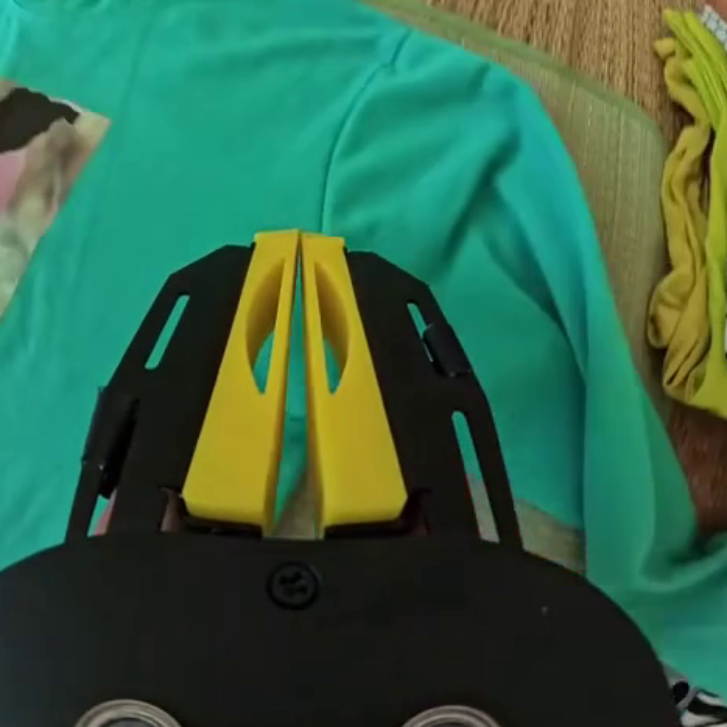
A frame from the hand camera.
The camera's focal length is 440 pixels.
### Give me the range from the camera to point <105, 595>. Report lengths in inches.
1.8 inches.

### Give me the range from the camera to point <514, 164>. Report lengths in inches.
8.4 inches.

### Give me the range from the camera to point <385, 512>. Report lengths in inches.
2.7 inches.

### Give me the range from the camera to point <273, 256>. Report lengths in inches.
4.0 inches.

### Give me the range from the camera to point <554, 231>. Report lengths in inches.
8.2 inches.

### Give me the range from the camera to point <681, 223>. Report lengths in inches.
8.7 inches.

